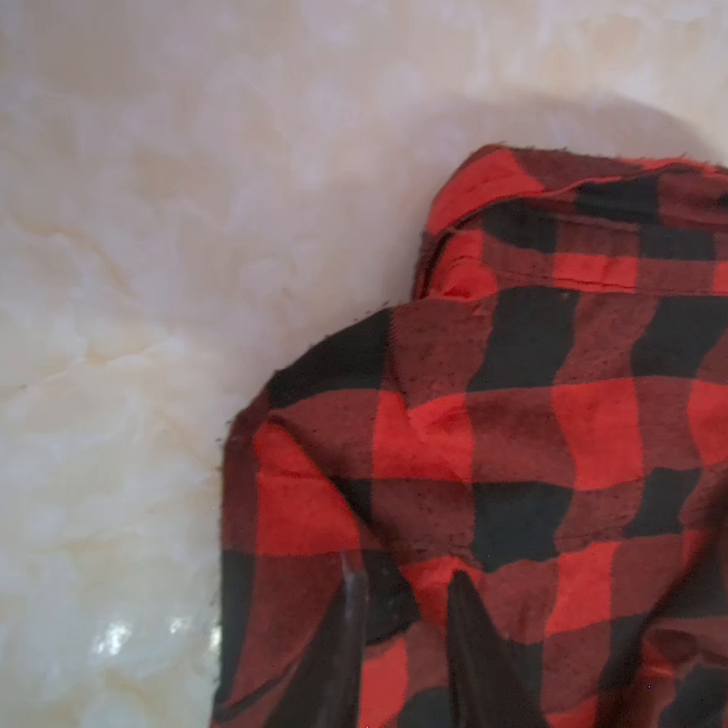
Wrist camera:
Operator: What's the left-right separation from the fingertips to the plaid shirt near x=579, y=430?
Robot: 7.2 centimeters to the right.
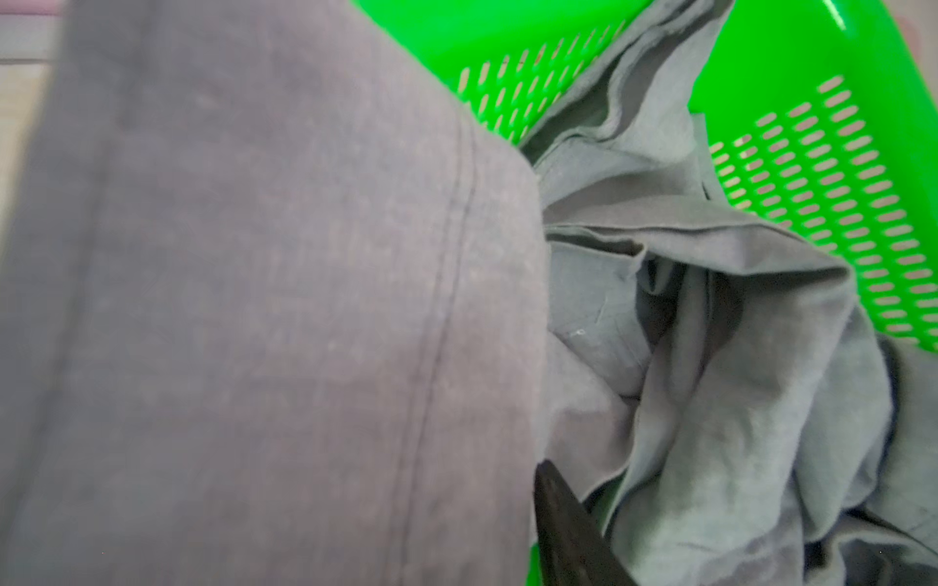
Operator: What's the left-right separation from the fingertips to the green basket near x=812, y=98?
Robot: 19.7 centimeters to the right.
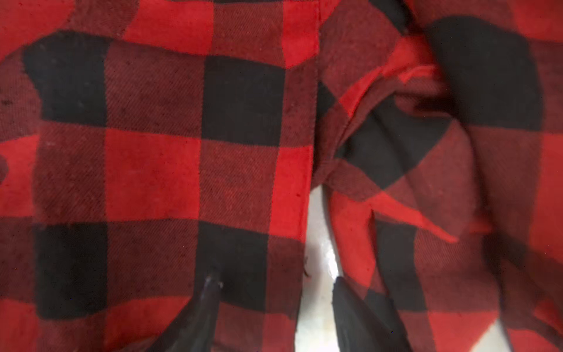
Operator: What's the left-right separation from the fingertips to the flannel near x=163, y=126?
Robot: 5.0 centimeters to the left.
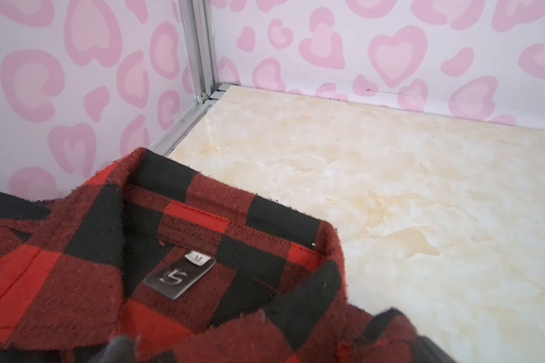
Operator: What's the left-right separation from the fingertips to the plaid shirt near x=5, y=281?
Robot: 11.4 centimeters to the left.
